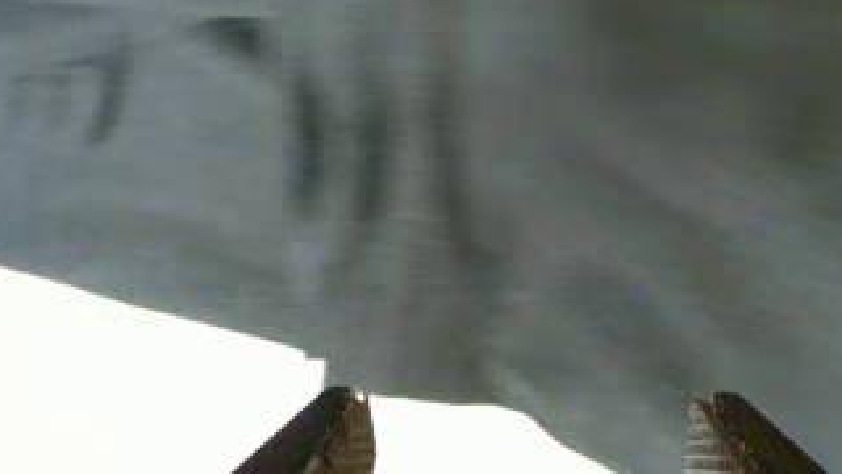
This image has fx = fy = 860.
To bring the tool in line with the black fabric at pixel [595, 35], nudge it right.
